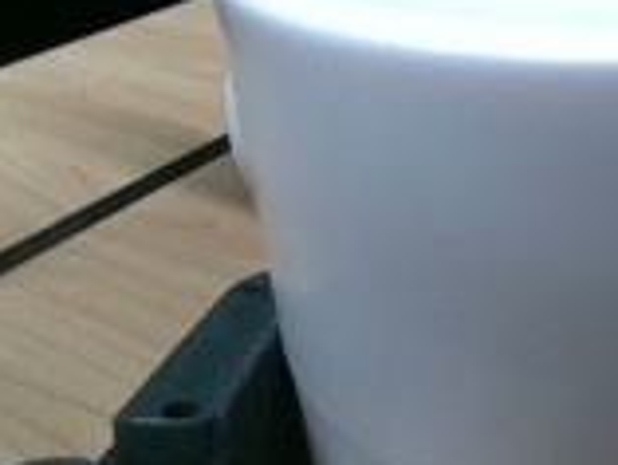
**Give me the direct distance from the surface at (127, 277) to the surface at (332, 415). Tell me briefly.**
Straight line: 0.250 m.

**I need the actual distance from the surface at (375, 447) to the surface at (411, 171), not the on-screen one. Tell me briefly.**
It's about 0.026 m.

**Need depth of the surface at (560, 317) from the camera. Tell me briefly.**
It's roughly 0.051 m from the lens.

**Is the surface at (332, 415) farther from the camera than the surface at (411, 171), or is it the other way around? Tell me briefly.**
It would be the surface at (332, 415).

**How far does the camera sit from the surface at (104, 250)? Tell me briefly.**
I'd estimate 0.331 m.

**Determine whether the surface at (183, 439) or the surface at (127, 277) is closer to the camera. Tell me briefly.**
Looks like the surface at (183, 439).

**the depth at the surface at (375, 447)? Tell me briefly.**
0.068 m or so.

